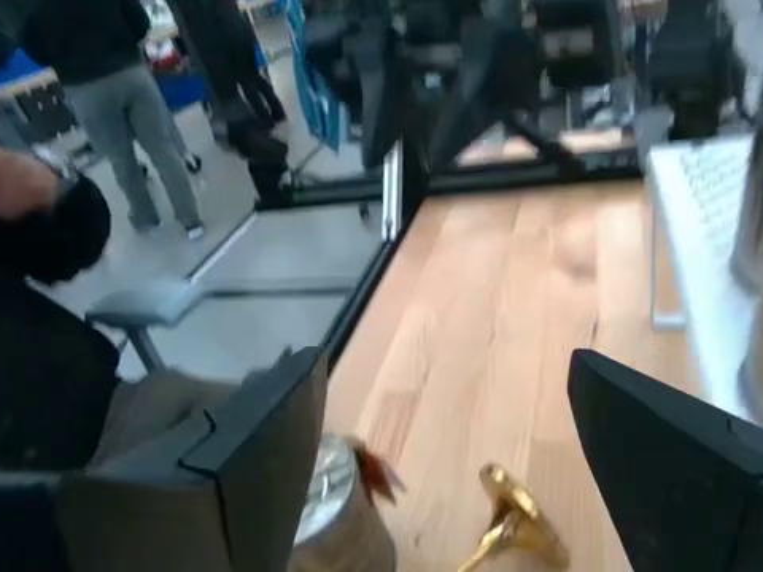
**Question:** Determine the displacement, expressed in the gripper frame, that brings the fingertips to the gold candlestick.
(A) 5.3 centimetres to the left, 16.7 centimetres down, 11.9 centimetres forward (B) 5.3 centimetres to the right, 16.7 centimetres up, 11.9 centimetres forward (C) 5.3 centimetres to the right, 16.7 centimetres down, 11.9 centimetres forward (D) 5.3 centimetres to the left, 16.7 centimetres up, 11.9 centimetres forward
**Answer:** C

